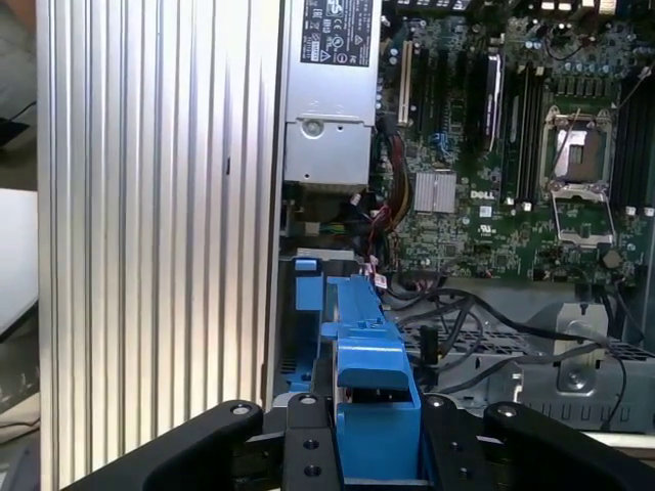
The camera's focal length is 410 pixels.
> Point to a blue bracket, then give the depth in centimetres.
(363,357), 11.6 centimeters
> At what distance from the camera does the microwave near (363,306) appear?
This image doesn't seem to have a microwave in it.
